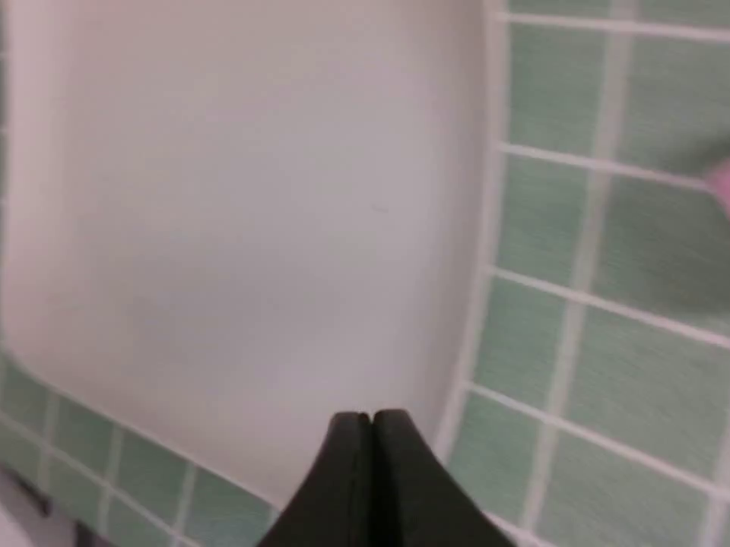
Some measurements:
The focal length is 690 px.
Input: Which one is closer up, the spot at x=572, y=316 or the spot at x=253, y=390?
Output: the spot at x=572, y=316
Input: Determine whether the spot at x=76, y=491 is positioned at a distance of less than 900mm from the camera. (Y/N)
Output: Y
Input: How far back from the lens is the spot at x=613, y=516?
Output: approx. 233mm
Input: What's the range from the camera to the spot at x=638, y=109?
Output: approx. 225mm
